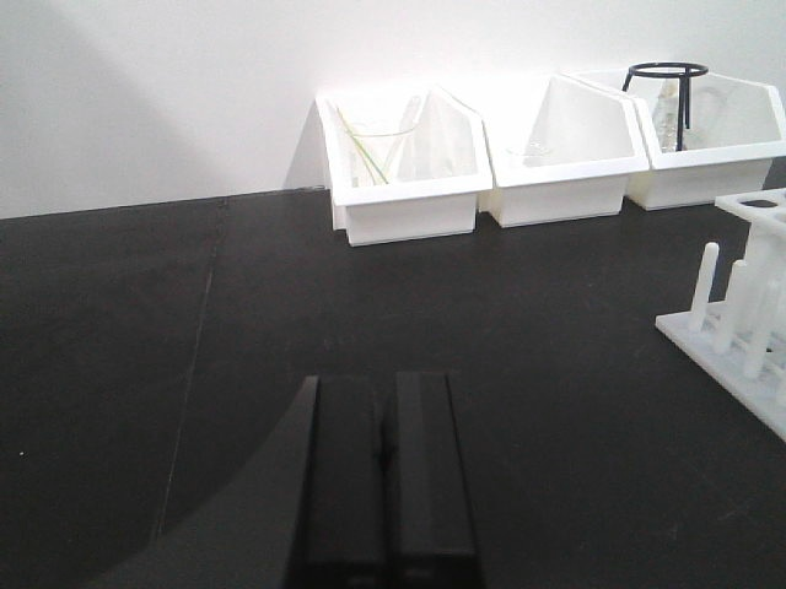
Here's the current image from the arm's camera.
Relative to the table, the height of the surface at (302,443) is 0.187 m.
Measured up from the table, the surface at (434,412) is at 0.185 m.
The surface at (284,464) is 0.189 m above the table.
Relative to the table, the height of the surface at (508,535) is 0.186 m.
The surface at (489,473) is 0.185 m above the table.
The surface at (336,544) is 0.187 m above the table.
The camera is 0.253 m above the table.
